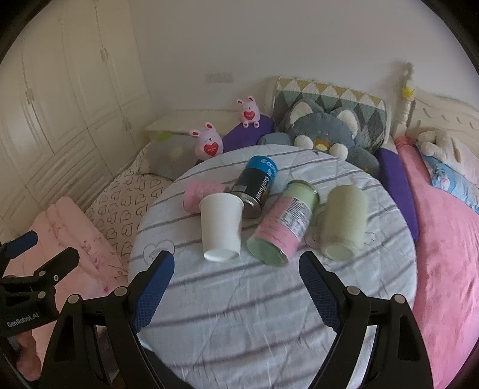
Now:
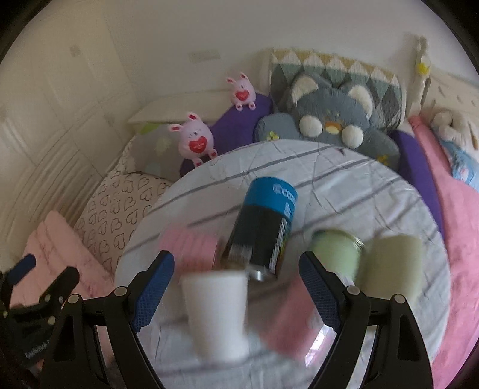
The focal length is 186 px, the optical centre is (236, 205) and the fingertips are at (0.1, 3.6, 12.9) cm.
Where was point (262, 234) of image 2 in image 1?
[252, 181]
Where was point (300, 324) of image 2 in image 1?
[274, 222]
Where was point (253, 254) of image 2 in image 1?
[246, 190]
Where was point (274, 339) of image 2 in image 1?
[257, 233]
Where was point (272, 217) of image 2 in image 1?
[259, 173]
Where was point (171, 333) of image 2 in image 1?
[183, 251]
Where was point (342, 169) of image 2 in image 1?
[314, 162]
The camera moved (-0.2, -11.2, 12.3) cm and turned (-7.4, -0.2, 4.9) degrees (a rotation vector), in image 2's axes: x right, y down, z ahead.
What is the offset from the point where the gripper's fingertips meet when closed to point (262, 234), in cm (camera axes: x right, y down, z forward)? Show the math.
In image 1: (252, 181)
Lens distortion: small
With the camera's turn undone = (252, 181) rotated by (7.4, 0.2, -4.9) degrees = (250, 155)
Parallax in y = 155 - 234 = -79 px
Pixels from centre = 155 - 205 = -50 px
Depth = (focal length * move down - pixels from centre * move ahead) / parallax = (186 * (-11.2) - (-50) * 12.3) / (-79) = (-2083.2 - (-615)) / (-79) = -1468.2 / (-79) = 18.6 cm
Right of the camera = (x - centre x) * depth / focal length = (262 - 236) * 18.6 / 186 = 2.6 cm
Down from the camera = (y - centre y) * depth / focal length = (234 - 205) * 18.6 / 186 = 2.9 cm
From the fingertips = (right, down, depth) - fingertips = (2.6, 2.9, 18.6) - (0.1, 3.6, 12.9) = (2.5, -0.7, 5.7) cm
Between the fingers? no
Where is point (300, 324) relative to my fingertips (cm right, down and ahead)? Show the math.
In image 1: (274, 222)
Lens distortion: too large to triangulate
Depth: about 12.4 cm
Right of the camera: about 5.4 cm
Down from the camera: about 10.0 cm
From the fingertips = (right, down, depth) - fingertips = (5.4, 10.0, 12.4) - (0.1, 3.6, 12.9) = (5.3, 6.4, -0.5) cm
Between the fingers? no
